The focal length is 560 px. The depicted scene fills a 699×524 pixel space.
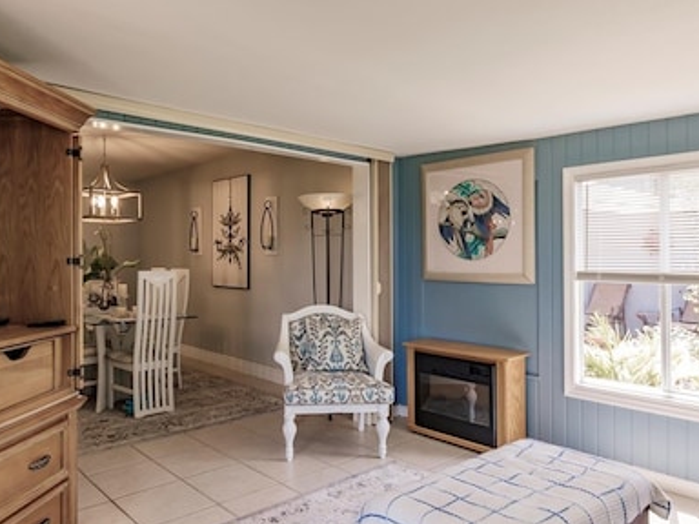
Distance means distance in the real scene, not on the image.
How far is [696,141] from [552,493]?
2.38 meters

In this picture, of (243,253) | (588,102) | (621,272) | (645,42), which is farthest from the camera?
(243,253)

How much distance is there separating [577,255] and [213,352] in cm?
445

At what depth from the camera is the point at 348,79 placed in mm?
2683

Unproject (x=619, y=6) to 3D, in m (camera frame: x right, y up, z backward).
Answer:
(0.89, 0.85, -1.94)

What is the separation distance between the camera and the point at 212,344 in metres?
6.80

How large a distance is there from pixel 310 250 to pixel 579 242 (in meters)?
2.52

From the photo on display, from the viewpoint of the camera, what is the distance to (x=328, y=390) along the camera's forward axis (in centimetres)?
377

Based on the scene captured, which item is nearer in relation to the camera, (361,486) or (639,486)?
(639,486)

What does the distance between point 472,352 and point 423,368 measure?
0.44 m

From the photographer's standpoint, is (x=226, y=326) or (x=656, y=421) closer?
(x=656, y=421)

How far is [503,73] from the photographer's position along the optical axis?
2.63 m

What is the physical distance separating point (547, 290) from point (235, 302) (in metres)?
3.63

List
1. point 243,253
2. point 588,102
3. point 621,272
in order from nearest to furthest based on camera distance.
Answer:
point 588,102
point 621,272
point 243,253

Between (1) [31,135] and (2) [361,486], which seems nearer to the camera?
(1) [31,135]

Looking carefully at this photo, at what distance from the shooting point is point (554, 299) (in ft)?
13.2

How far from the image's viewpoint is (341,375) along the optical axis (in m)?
4.07

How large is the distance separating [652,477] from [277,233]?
12.6ft

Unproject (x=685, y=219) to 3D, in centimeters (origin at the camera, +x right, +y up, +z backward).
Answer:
(200, 26, -354)

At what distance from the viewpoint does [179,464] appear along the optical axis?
11.7 ft

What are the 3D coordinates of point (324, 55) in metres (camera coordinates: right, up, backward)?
(-0.11, 0.87, -2.35)

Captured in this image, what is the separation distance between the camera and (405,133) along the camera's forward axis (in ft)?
13.0

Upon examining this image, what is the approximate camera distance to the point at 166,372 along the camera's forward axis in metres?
4.80
